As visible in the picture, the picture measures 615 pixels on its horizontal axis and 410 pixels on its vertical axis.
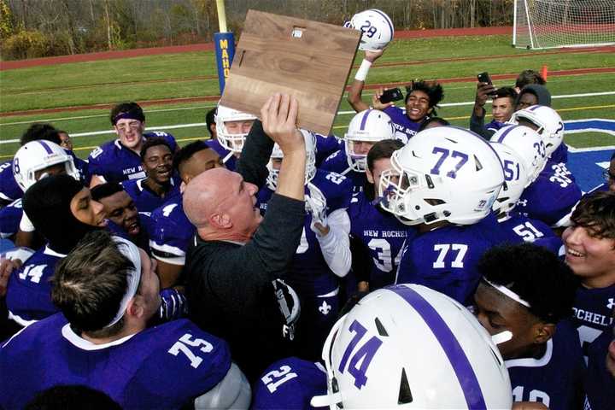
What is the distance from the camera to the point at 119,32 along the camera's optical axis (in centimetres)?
3553

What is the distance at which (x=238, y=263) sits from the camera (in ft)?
7.45

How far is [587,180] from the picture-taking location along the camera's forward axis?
8.73 metres

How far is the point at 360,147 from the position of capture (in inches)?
216

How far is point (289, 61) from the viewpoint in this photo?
2.23 metres

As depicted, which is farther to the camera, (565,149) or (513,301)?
(565,149)

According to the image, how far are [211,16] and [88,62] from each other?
9.20m

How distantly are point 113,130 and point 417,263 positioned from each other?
544 inches

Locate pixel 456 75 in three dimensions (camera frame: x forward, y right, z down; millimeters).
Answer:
(20391, 6023, -5229)

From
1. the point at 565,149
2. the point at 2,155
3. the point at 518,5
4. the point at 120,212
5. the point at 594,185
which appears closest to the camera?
the point at 120,212

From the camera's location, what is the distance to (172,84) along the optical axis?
2219 cm

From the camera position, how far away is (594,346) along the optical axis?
2260 millimetres

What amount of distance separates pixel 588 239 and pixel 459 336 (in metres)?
1.37

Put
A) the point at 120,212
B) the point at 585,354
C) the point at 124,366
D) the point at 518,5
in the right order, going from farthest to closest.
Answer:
the point at 518,5, the point at 120,212, the point at 585,354, the point at 124,366

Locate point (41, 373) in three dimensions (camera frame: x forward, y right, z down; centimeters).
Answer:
(204, -108, 68)

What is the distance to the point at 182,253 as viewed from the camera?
3.58m

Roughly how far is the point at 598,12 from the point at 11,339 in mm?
28767

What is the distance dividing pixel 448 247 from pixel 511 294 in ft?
2.27

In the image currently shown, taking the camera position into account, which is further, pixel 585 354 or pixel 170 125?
pixel 170 125

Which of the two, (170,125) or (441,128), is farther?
(170,125)

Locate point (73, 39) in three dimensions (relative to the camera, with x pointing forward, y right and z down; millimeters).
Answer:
(34656, -16103, -11351)

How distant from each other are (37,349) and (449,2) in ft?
123

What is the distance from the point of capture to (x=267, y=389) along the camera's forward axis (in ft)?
6.82
